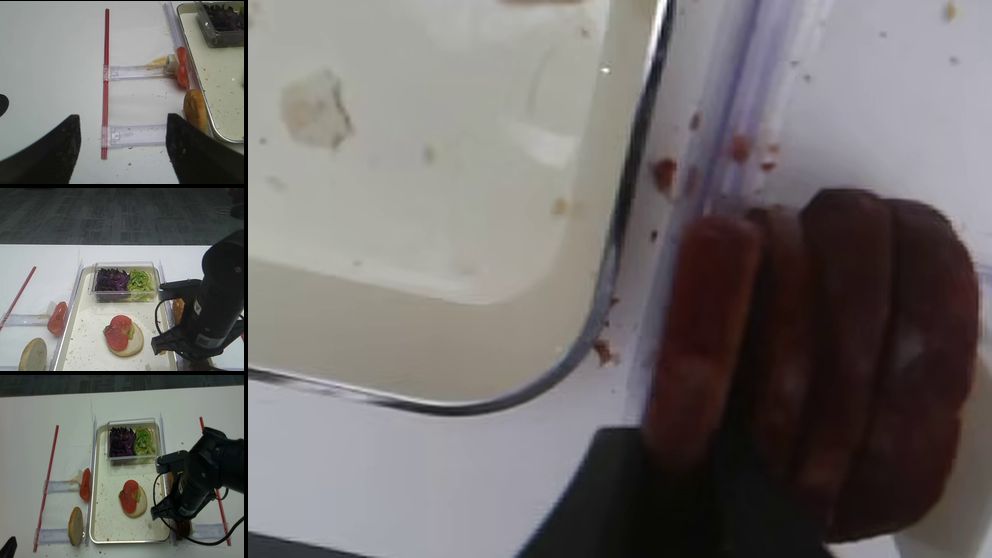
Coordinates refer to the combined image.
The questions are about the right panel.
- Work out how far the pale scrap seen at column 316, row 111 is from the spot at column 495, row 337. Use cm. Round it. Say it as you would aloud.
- Five centimetres.
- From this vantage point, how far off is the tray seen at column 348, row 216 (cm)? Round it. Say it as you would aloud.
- Eighteen centimetres.
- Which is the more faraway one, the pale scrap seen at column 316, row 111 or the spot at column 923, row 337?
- The pale scrap seen at column 316, row 111.
